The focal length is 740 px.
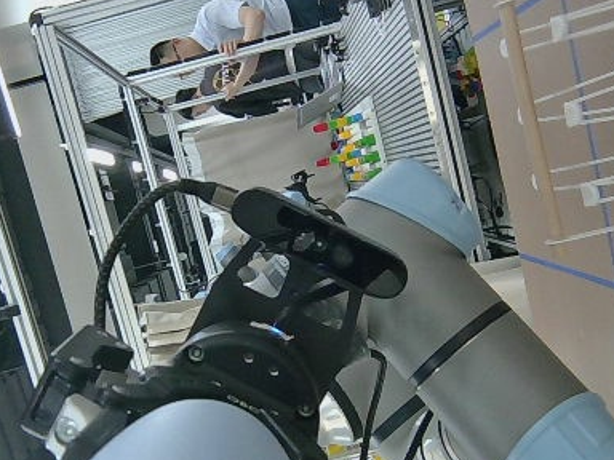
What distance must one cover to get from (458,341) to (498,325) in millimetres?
26

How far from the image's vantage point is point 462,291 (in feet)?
1.446

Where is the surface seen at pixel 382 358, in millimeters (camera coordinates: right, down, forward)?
(51, 87, 497)

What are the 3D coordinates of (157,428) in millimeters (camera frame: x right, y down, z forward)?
(-41, 55, 199)

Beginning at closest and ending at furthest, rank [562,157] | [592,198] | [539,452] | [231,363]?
[231,363]
[539,452]
[592,198]
[562,157]

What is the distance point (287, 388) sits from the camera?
1.102ft

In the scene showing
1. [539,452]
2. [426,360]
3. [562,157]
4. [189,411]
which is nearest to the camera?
[189,411]

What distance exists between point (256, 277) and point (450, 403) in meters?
0.145

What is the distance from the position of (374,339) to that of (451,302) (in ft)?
0.173

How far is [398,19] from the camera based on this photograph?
6.840 ft

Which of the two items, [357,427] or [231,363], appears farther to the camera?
[357,427]

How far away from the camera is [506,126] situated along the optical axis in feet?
4.225

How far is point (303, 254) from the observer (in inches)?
13.42

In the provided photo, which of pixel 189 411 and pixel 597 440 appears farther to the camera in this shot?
pixel 597 440

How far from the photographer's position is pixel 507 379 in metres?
0.419

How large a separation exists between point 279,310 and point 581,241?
32.84 inches

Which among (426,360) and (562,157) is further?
(562,157)

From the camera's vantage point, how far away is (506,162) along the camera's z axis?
4.376 ft

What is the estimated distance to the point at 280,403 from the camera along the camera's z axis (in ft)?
1.092

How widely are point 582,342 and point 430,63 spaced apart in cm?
99.6

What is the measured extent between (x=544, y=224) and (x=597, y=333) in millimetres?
202

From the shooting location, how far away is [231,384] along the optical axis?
32.9cm

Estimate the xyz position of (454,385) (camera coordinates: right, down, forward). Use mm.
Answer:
(86, 90, 426)
